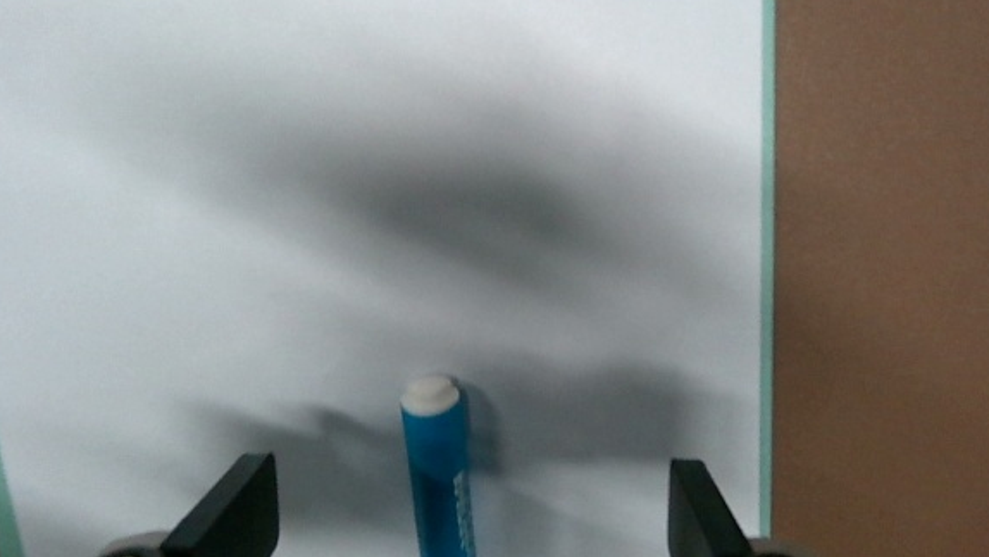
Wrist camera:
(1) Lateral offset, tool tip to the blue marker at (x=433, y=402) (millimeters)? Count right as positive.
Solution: -12
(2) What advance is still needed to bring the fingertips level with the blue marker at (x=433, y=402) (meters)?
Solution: 0.012
